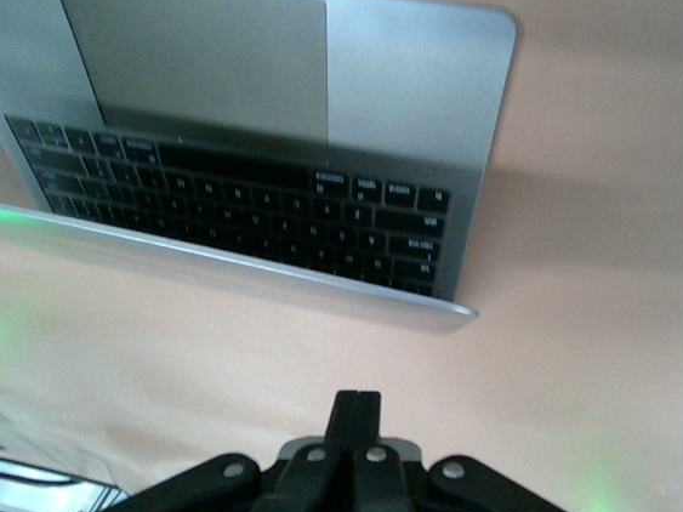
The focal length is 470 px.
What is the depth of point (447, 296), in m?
0.313
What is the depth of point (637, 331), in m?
0.310
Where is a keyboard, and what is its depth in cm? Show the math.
Location: (368, 228)
Edge pixels: (28, 160), (441, 243)
Span in pixels = √((441 − 28)² + (243 − 160)²) = 421 px
Actual span ≈ 27.3 cm
Distance from the camera = focal length × actual span ÷ span in pixels = 470 × 27.3 ÷ 421 = 30.5 cm
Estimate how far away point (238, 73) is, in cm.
23.7
